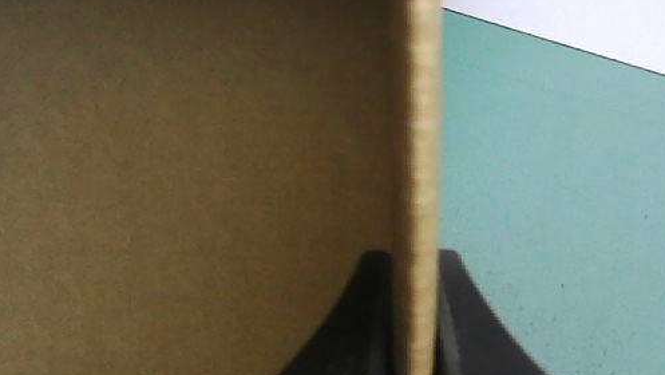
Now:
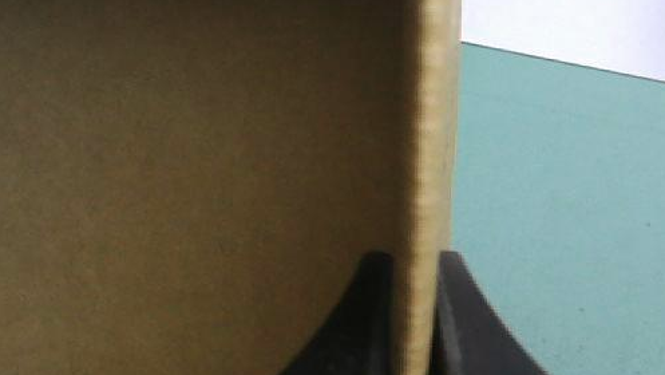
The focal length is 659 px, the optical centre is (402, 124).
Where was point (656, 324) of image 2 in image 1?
[632, 309]
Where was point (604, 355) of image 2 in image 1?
[575, 329]
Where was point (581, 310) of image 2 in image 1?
[562, 285]
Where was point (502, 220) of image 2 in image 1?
[502, 195]
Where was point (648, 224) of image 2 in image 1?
[644, 216]
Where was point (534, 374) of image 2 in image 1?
on the gripper
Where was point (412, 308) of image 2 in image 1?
moved
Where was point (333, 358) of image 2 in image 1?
on the gripper
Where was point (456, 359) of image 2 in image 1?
on the gripper
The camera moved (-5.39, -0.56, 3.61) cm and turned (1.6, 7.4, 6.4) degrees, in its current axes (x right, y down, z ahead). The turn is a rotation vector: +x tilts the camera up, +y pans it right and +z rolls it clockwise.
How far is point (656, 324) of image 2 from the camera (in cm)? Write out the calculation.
In image 1: (632, 309)
Lens distortion: small
Corrected for the turn = (632, 309) rotated by (-1.6, -7.4, -6.4) degrees = (561, 300)
Disparity in x = 561 - 656 = -95 px
Pixels from centre = 561 - 402 = 159 px
Depth = (focal length * move right - pixels from centre * move ahead) / disparity = (659 * (-5.39) - 159 * 3.61) / (-95) = (-3552.01 - 573.99) / (-95) = -4126 / (-95) = 43.4 cm
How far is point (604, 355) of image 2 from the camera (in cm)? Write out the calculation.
In image 1: (575, 329)
Lens distortion: small
Corrected for the turn = (575, 329) rotated by (-1.6, -7.4, -6.4) degrees = (510, 328)
Disparity in x = 510 - 604 = -94 px
Pixels from centre = 510 - 402 = 108 px
Depth = (focal length * move right - pixels from centre * move ahead) / disparity = (659 * (-5.39) - 108 * 3.61) / (-94) = (-3552.01 - 389.88) / (-94) = -3941.89 / (-94) = 41.9 cm
